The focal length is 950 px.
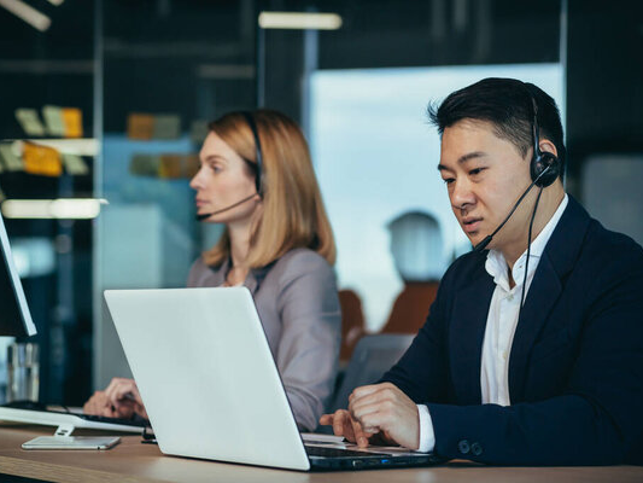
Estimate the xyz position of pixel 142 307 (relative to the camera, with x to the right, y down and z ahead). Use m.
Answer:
(-0.28, 0.10, 1.51)

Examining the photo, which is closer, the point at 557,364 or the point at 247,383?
the point at 247,383

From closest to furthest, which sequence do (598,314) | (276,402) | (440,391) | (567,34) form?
1. (276,402)
2. (598,314)
3. (440,391)
4. (567,34)

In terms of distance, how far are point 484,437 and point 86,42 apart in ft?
12.1

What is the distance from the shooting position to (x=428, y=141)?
4342mm

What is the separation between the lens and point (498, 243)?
6.16ft

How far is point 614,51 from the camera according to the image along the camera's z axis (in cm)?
403

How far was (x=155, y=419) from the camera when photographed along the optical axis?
5.28 ft

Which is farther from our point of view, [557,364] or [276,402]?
[557,364]

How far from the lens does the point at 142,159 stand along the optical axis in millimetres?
4598

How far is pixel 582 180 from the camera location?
13.3ft

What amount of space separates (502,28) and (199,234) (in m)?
1.71

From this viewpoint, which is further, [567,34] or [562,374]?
[567,34]

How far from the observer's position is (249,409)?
141 centimetres

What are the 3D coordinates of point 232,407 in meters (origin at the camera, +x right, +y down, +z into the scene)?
(-0.14, 0.25, 1.44)

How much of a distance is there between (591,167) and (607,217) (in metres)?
0.23

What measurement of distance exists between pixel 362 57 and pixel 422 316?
4.10 feet

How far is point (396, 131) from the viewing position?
14.4ft

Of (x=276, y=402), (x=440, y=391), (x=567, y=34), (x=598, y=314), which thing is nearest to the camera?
(x=276, y=402)

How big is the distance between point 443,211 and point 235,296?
3054 millimetres

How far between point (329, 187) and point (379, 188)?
0.24 m

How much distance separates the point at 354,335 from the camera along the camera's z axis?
14.4ft

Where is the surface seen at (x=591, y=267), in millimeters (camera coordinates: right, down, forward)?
(487, 47, 1711)
